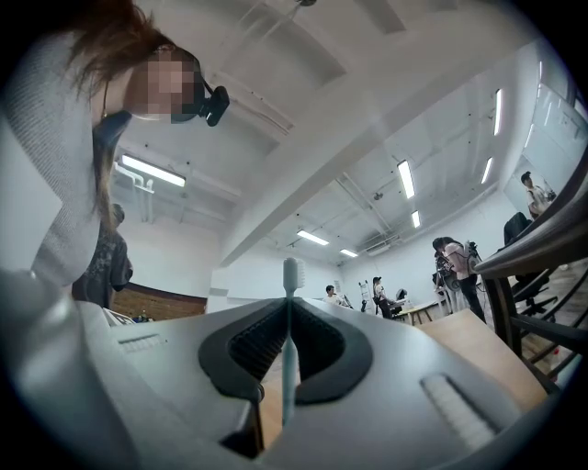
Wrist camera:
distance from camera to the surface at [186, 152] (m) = 1.6
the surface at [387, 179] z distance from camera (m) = 2.7
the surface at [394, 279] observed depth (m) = 3.8
